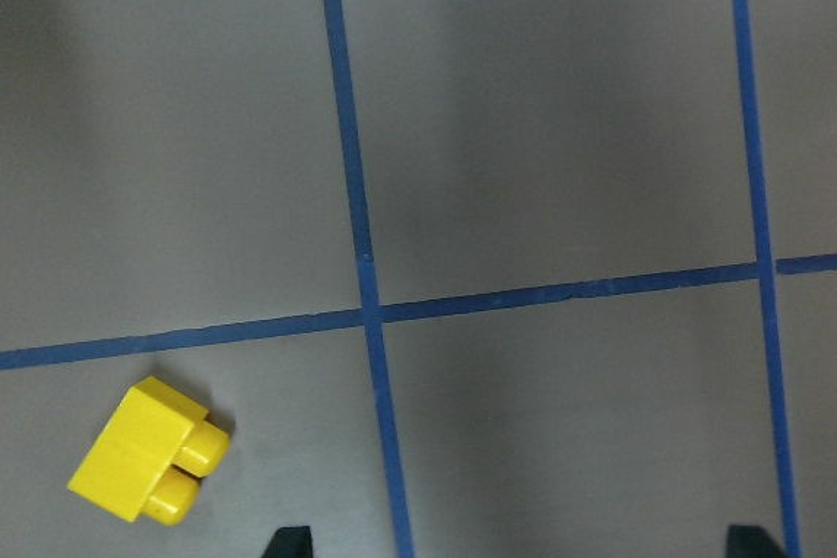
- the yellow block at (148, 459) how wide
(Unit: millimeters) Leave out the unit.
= 58
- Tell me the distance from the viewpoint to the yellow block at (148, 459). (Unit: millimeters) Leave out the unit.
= 351
